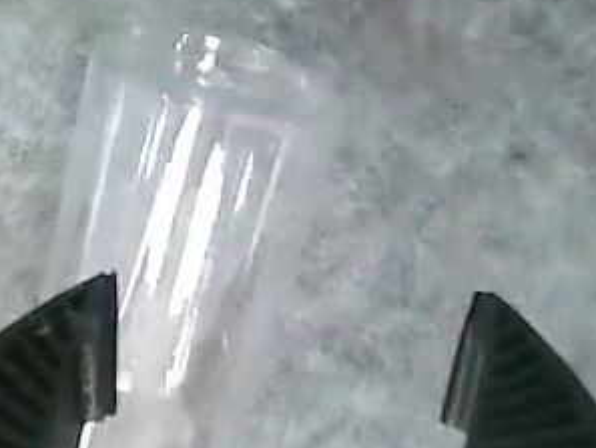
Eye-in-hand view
Along the viewing direction, how far away is point [446, 262] (cm)? A rough figure will do.
Answer:
18
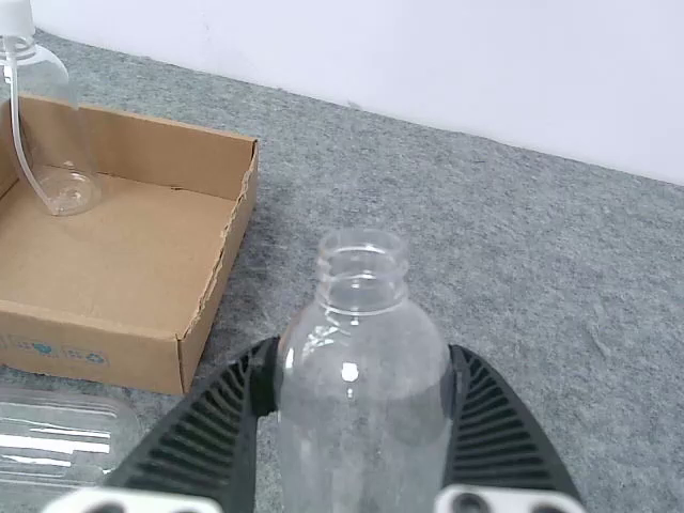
Along the viewing direction, how far away is point [624, 92] (cm)? A rough figure will do.
Answer:
37
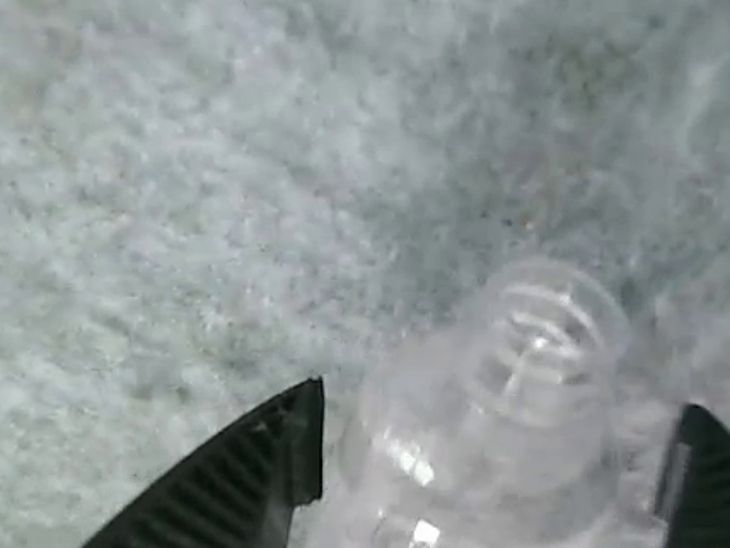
Along the viewing direction, how far away is the uncapped bottle near [485, 458] (cm)? A rough figure will do.
Answer:
14
